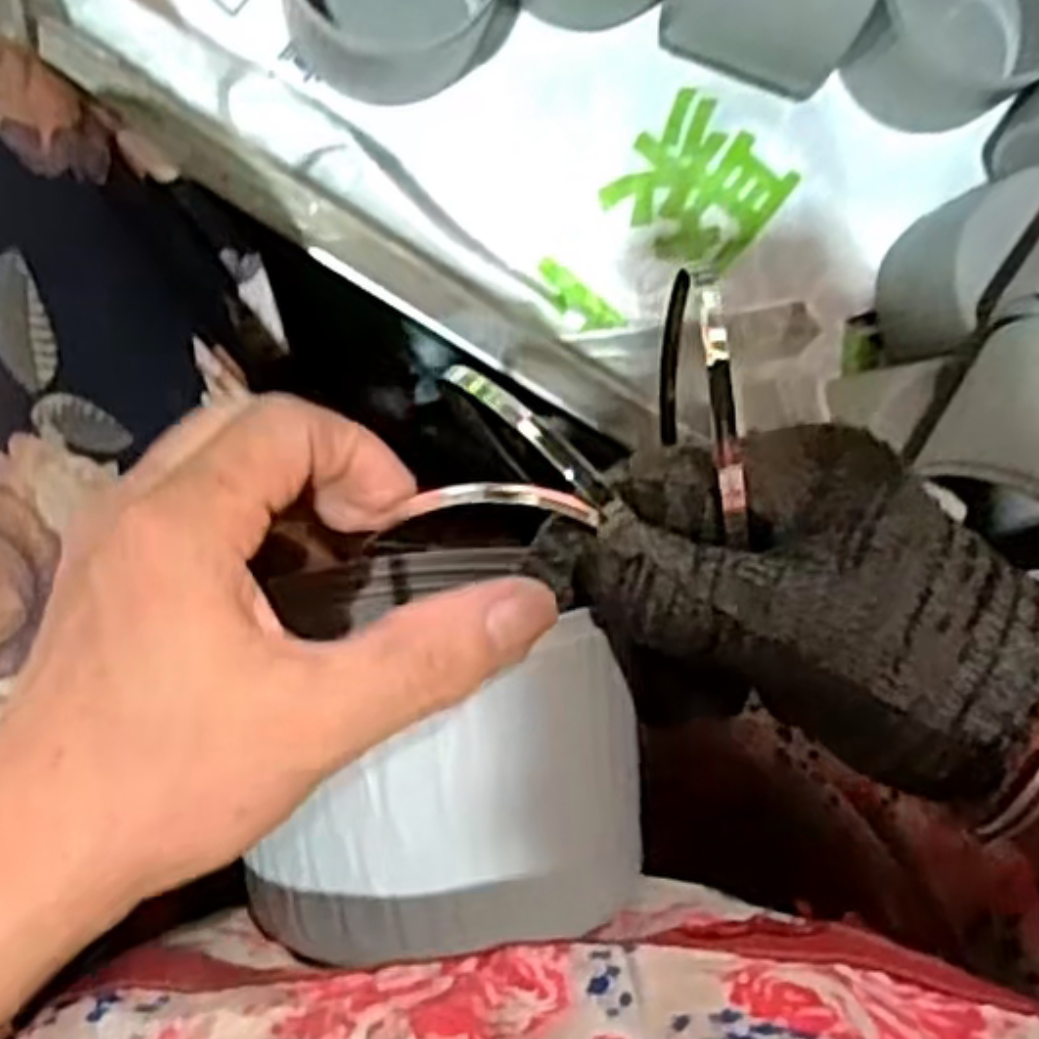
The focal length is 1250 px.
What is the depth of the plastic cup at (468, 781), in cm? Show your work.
Edges: (444, 551), (444, 959)
Actual size ≈ 10.6 cm
Size in pixels = 959 − 551 = 408 px
Depth = focal length × actual size ÷ size in pixels = 1250 × 10.6 ÷ 408 = 32.5 cm
